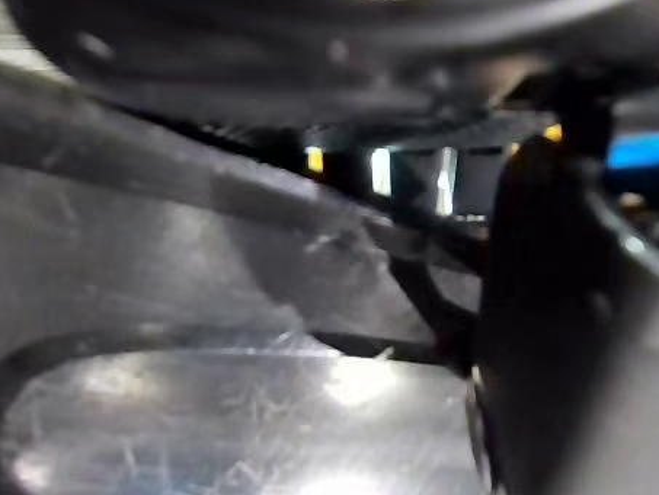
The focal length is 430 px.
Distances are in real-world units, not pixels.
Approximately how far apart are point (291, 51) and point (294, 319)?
46mm

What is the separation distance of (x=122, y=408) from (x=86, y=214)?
0.036m

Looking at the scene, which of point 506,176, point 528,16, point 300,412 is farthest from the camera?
point 300,412

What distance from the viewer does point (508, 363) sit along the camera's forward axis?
0.065 meters

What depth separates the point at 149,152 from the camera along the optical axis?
0.064 meters

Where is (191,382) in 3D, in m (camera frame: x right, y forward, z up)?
(-0.024, 0.080, -0.024)

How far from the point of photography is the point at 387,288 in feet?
0.257

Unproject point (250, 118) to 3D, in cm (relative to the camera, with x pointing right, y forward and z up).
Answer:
(-1.0, 5.9, 1.7)

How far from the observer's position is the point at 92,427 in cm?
8.1

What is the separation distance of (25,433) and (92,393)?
0.013 meters

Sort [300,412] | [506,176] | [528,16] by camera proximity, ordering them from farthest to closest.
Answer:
[300,412]
[506,176]
[528,16]

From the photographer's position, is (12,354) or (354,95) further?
(12,354)

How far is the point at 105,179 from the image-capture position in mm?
65

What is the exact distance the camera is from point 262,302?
0.076 m

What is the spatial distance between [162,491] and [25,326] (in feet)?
0.136

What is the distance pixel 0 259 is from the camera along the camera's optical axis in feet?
0.217

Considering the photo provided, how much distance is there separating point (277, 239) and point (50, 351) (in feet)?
0.130

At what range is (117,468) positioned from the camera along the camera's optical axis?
0.277ft

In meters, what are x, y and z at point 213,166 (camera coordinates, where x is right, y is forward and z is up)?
(-0.017, 0.066, 0.012)

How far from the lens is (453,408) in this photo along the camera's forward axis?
0.088m

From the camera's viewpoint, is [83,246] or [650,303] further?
[83,246]

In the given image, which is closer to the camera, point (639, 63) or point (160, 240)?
point (639, 63)
